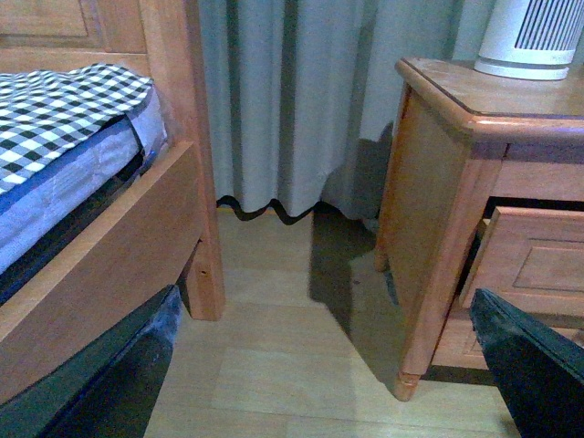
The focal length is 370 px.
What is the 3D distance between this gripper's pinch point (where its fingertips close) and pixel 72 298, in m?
0.25

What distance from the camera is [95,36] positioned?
1.563ft

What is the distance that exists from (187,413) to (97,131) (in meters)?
0.46

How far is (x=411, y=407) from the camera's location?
600 mm

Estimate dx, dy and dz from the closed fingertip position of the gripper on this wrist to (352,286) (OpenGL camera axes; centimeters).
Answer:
(13.6, -12.5, -76.3)

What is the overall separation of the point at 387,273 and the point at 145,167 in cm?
64.8

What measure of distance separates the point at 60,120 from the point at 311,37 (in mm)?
614

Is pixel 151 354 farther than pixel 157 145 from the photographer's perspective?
No

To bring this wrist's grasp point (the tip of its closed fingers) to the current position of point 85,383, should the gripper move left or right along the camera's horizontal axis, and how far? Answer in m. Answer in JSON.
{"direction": "left", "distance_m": 0.046}

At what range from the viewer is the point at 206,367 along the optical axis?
0.66 meters

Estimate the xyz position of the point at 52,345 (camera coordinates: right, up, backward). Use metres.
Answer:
(-0.174, -0.088, -0.262)

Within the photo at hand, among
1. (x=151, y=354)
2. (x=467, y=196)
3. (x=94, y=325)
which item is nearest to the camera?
(x=151, y=354)

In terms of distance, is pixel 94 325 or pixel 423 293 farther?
pixel 423 293

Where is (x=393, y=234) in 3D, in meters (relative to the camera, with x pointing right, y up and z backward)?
(0.189, -0.020, -0.674)

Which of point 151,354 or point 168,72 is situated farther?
point 168,72

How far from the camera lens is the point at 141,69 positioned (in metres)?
0.48

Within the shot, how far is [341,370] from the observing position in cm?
66.3

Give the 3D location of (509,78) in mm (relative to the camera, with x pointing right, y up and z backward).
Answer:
(332, 223, -550)

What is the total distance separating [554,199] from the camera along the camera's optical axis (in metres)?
0.40

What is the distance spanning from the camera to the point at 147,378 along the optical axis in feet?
0.27

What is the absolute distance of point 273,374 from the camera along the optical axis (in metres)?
0.65

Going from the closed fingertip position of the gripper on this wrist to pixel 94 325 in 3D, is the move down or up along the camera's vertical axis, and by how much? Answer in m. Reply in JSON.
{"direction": "down", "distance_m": 0.065}

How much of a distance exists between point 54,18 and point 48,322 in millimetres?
423

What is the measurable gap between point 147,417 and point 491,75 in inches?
25.69

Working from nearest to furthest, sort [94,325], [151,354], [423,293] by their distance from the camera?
[151,354] → [94,325] → [423,293]

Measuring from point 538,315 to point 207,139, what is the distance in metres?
0.54

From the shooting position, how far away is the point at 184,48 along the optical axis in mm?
456
